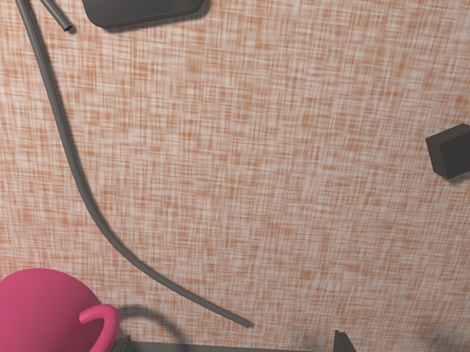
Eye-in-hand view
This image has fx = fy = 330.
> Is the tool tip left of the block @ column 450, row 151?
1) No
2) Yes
2)
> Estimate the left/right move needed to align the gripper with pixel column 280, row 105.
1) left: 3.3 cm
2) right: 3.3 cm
2)
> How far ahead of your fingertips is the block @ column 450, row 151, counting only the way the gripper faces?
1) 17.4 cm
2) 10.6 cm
2)
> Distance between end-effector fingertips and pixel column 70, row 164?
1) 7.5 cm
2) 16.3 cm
2)
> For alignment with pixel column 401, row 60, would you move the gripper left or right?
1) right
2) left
1)
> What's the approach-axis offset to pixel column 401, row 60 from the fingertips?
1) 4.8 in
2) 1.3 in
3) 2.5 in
1)
